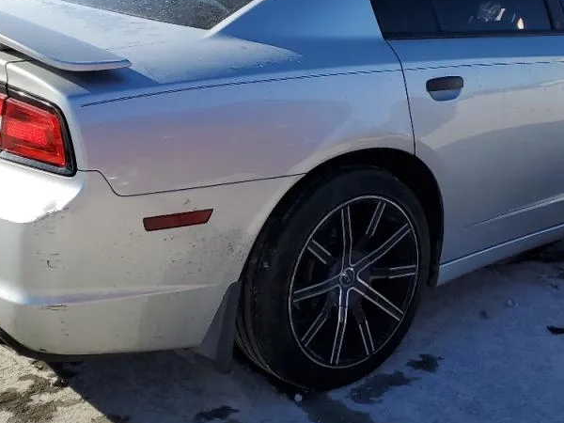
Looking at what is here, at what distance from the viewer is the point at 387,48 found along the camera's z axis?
2959 millimetres

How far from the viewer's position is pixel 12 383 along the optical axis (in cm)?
310

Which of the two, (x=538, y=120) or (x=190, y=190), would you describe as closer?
(x=190, y=190)

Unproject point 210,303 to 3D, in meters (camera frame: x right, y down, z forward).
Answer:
(-0.21, 0.26, 2.68)

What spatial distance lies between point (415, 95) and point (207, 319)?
987 mm

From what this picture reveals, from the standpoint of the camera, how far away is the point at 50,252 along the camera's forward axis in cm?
241

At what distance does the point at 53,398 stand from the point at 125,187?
3.13 feet

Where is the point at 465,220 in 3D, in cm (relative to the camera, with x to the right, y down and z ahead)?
(67, 3, 330)

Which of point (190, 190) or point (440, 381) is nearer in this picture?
point (190, 190)

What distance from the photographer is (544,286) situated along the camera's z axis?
384cm

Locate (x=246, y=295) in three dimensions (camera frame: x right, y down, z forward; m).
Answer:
(-0.10, 0.25, 2.76)

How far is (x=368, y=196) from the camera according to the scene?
2.89 metres

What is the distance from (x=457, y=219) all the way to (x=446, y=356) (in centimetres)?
49

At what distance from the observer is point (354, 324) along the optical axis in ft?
9.99

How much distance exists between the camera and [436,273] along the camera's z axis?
332 cm

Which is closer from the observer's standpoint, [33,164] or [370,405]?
[33,164]

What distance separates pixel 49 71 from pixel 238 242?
71 centimetres

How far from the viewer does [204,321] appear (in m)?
2.70

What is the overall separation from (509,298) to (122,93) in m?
2.00

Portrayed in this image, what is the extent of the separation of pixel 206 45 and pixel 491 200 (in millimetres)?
1266

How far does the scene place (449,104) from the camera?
10.0 ft
